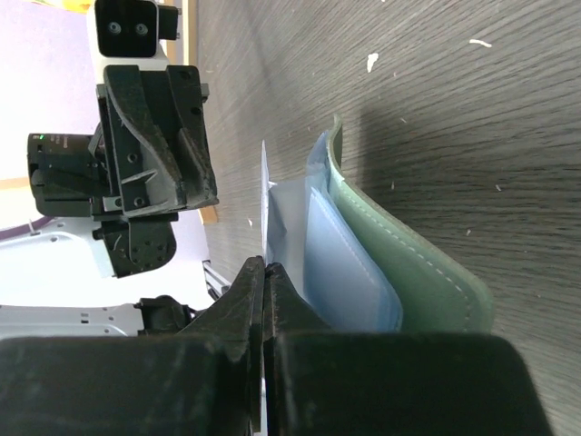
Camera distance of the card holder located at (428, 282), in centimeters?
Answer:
I'd estimate 10.0 cm.
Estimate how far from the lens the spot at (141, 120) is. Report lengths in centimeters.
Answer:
Estimated at 23.7 cm.
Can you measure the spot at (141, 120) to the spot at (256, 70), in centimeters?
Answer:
13.9 cm or so.
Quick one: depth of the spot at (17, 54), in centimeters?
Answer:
It's about 65.7 cm away.
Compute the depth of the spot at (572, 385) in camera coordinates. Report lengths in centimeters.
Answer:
Looks like 13.2 cm.
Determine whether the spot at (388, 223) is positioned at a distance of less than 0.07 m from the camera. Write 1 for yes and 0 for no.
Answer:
0
